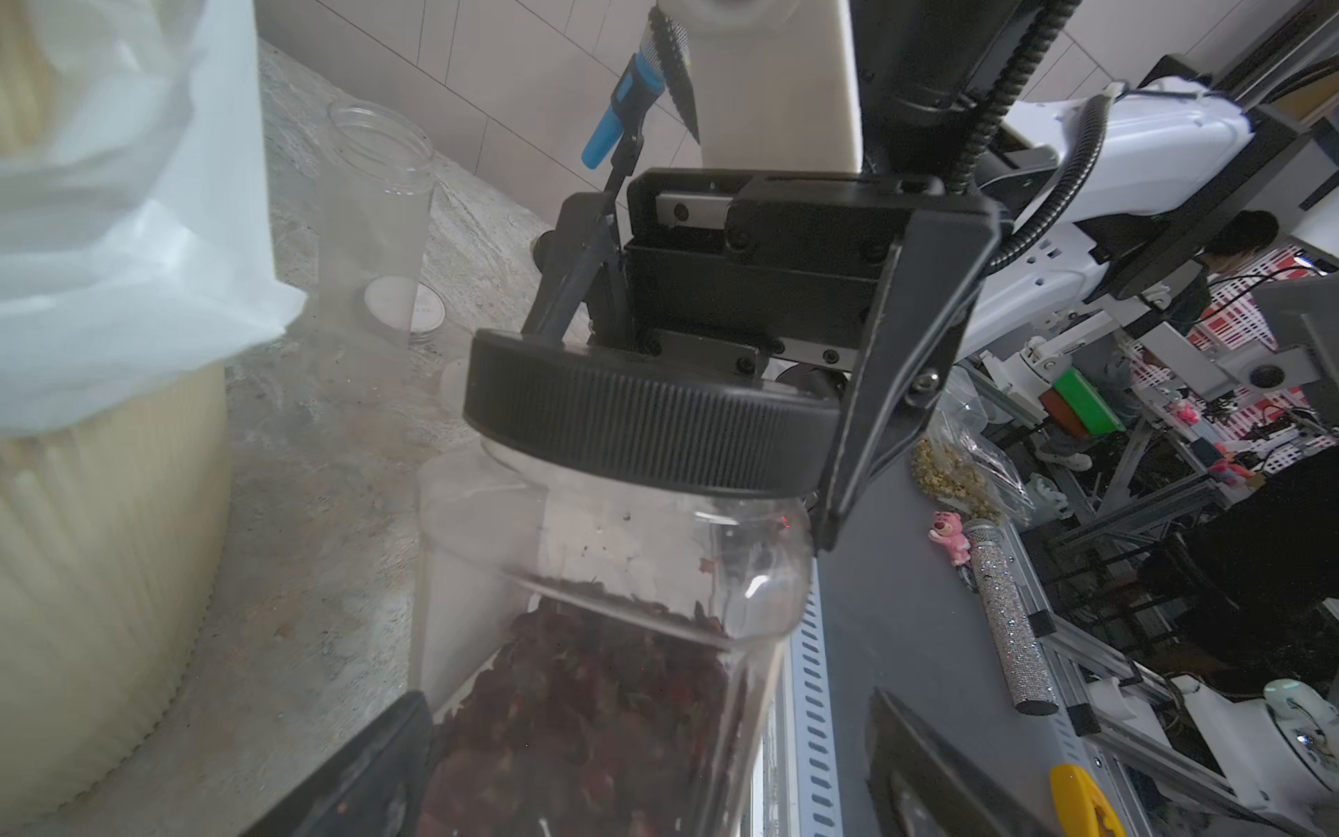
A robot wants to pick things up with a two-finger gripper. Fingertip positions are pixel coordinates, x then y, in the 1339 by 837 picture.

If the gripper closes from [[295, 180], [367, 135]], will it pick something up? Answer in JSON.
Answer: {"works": true}

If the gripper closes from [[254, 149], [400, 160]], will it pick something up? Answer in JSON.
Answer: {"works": false, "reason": "slips"}

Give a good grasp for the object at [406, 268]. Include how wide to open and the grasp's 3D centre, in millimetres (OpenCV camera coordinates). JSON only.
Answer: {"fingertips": [[289, 165], [448, 177]], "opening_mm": 89, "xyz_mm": [-160, -147, 275]}

